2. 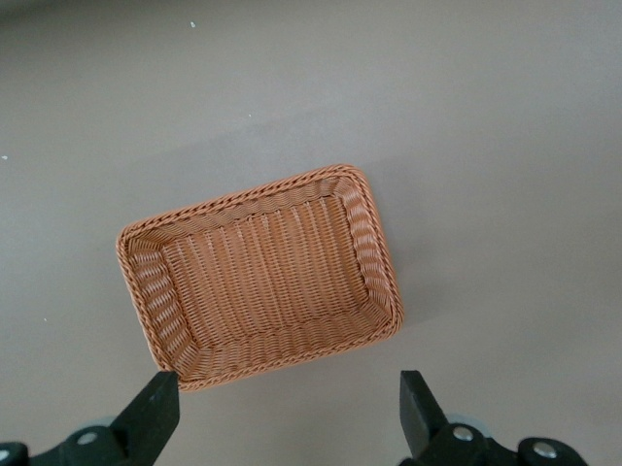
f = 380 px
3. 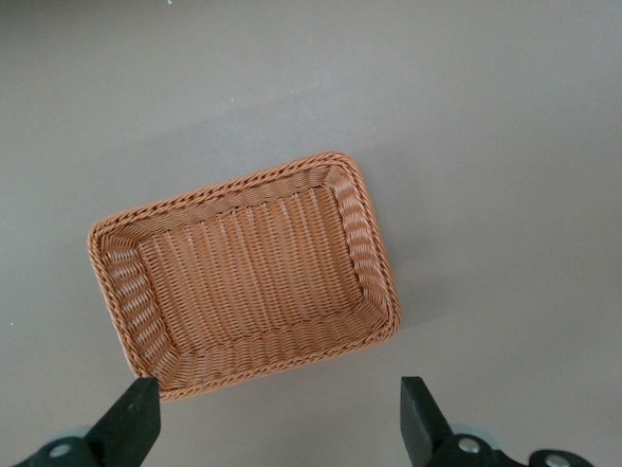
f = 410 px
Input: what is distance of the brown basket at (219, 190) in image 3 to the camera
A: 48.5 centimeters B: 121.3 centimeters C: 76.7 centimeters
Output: A
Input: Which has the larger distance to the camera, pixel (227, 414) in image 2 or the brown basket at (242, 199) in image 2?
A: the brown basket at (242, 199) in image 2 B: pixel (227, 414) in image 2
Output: B
